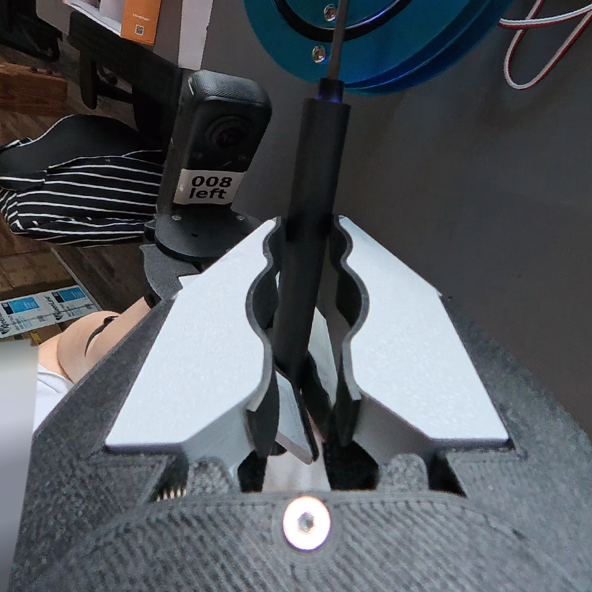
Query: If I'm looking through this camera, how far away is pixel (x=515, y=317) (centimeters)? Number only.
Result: 19.1
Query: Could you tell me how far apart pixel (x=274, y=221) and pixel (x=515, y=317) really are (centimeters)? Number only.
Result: 13.8
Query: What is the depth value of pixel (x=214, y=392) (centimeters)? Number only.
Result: 7.5
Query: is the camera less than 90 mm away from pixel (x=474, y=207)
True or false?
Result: false
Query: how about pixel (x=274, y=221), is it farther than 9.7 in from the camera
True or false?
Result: false
